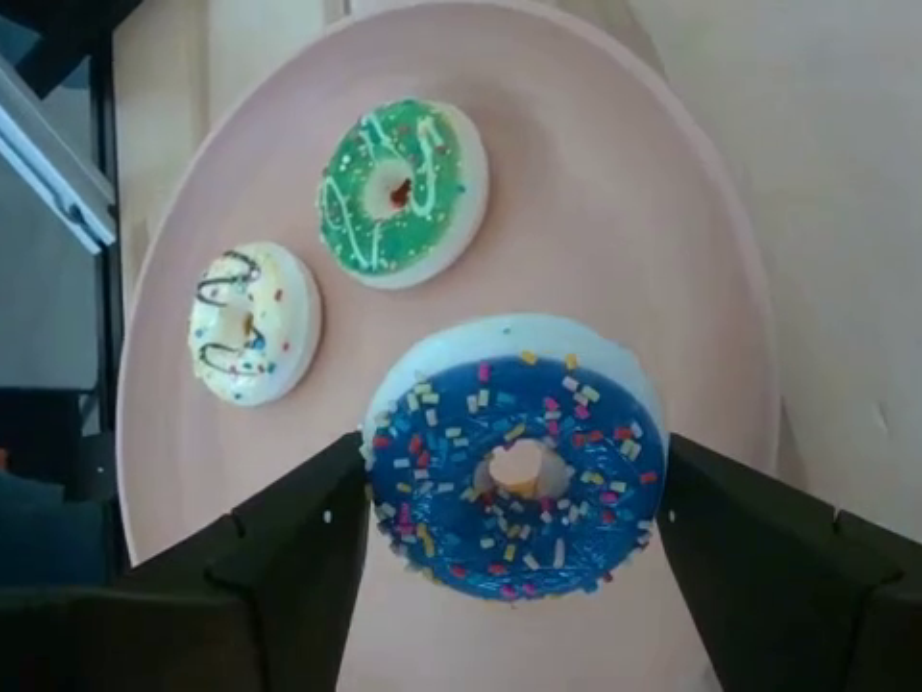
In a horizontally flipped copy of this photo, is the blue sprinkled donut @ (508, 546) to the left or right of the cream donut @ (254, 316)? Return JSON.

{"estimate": "left"}

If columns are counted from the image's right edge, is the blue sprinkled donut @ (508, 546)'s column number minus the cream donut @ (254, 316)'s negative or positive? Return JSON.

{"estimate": "negative"}

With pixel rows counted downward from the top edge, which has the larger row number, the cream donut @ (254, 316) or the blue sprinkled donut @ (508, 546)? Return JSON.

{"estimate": "the blue sprinkled donut"}

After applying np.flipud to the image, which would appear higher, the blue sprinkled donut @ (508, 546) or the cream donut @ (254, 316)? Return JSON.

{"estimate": "the blue sprinkled donut"}

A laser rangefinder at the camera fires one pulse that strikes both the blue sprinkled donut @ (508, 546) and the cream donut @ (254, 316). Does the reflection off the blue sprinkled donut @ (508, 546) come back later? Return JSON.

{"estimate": "no"}

